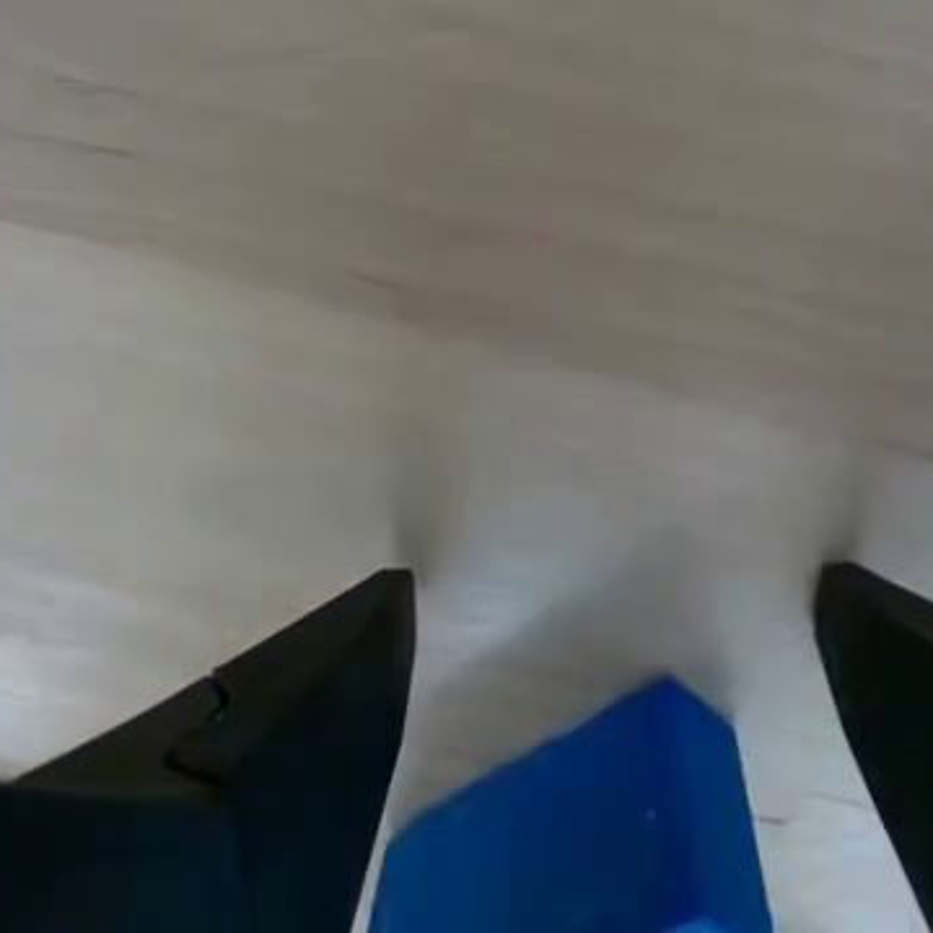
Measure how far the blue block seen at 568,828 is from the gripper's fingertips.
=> 1.1 in.
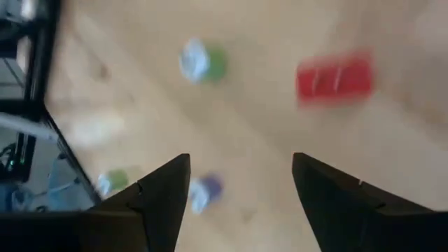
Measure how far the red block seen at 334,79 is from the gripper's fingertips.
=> 3.4 in.
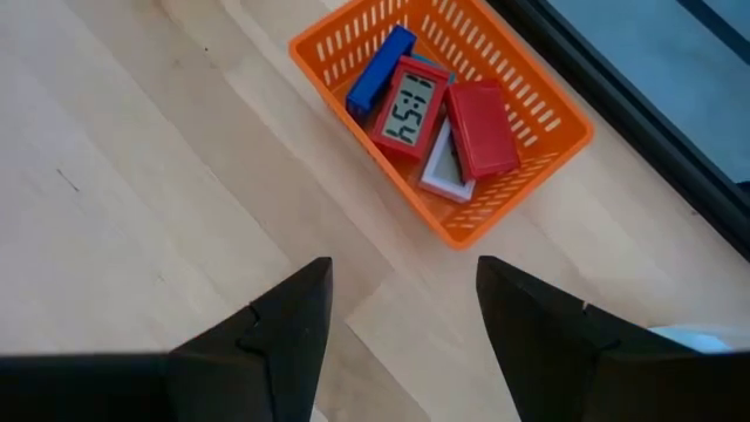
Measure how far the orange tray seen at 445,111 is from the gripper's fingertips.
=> 7.1 in.
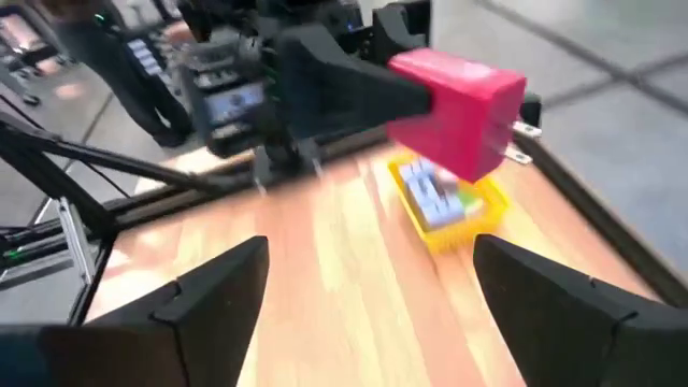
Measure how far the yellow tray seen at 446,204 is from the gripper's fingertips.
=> 13.2 in.
